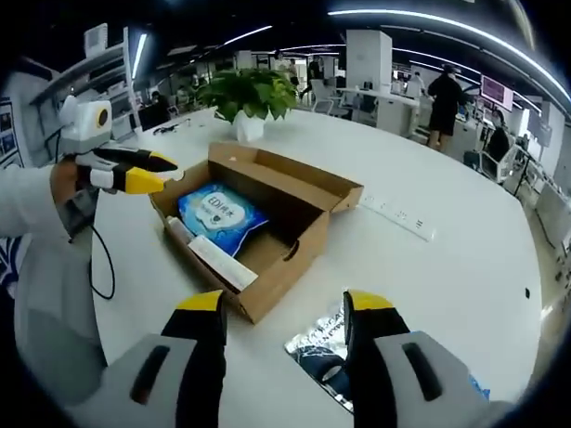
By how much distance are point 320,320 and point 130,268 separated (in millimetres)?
346

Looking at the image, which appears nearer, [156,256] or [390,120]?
[156,256]

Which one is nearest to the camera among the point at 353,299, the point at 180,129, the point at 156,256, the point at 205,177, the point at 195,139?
the point at 353,299

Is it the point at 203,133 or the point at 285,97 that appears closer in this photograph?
the point at 285,97

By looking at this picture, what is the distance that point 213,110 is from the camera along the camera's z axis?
1.421m

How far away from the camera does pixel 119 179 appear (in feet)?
0.523

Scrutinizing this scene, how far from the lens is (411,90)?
3423mm

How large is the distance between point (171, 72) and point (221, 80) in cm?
649.5

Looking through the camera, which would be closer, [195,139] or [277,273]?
[277,273]

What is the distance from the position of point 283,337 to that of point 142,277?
0.853ft

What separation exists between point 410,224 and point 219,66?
7097 mm

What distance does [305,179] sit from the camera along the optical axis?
0.431 meters

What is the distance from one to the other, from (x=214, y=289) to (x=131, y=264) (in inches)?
7.82

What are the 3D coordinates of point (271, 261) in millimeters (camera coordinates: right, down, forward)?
(-21, 73, 294)

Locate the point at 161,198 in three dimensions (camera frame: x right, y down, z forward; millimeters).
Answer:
(-247, -30, 332)

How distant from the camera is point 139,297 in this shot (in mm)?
235

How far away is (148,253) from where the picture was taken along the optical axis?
0.307 m

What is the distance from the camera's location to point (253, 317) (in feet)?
0.666

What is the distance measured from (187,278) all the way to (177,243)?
0.240 feet

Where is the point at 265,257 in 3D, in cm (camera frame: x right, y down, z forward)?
(-3.2, 6.8, 30.1)

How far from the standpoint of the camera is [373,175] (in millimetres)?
483

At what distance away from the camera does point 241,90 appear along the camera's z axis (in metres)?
0.545

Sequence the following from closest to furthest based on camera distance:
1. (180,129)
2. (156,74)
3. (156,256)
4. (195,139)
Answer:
1. (156,256)
2. (195,139)
3. (180,129)
4. (156,74)
